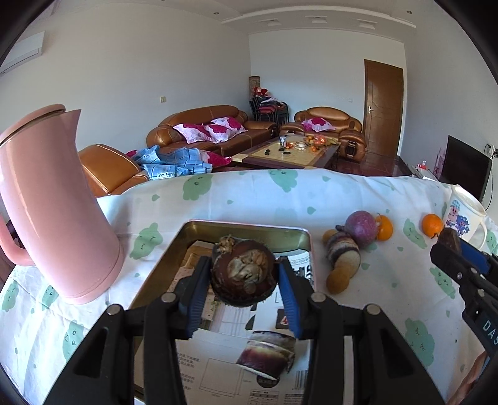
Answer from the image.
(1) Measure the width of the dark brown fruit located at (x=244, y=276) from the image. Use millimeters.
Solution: 37 mm
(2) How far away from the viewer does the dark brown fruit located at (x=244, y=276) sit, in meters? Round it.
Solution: 0.10 m
